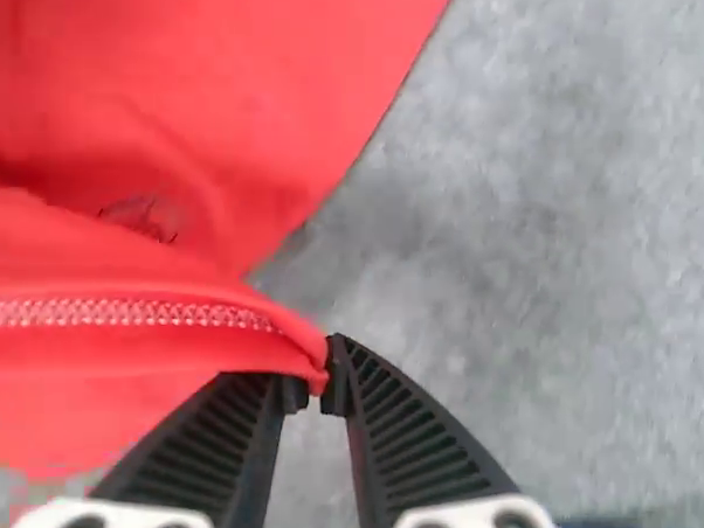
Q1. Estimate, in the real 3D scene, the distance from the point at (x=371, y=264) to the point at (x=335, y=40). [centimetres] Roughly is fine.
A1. Somewhere around 9 centimetres.

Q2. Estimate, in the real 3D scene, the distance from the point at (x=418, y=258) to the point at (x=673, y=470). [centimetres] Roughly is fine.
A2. Somewhere around 19 centimetres.

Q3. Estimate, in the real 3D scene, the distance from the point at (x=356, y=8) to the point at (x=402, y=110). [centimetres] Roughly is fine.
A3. Somewhere around 4 centimetres.

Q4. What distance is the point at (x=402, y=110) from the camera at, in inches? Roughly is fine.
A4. Estimated at 9 inches.

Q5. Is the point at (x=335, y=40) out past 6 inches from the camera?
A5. yes

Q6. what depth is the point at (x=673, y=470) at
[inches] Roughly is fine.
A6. Roughly 11 inches from the viewpoint.

